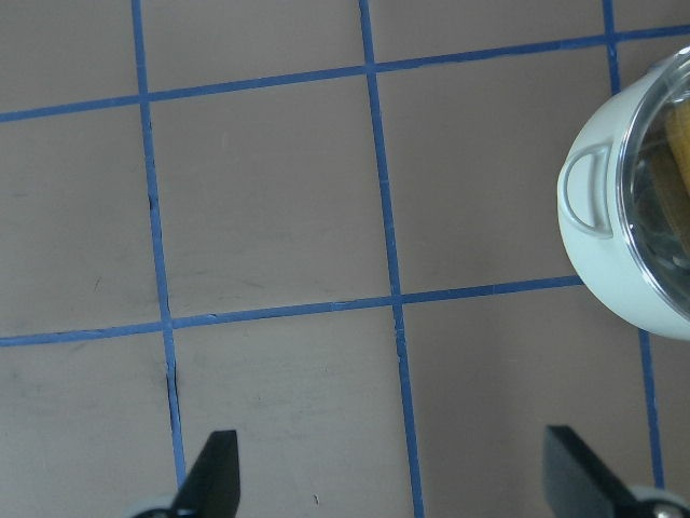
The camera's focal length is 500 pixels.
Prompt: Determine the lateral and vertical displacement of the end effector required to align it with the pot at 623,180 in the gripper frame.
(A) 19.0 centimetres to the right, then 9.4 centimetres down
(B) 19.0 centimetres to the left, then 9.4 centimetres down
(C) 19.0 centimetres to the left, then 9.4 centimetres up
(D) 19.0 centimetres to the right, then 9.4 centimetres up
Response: D

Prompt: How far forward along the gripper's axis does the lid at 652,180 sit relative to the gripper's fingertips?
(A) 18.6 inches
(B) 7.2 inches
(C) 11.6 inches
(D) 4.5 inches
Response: C

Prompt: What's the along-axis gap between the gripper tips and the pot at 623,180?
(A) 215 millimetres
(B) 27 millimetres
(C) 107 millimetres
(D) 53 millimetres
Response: A

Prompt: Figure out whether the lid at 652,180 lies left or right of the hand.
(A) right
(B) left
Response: A

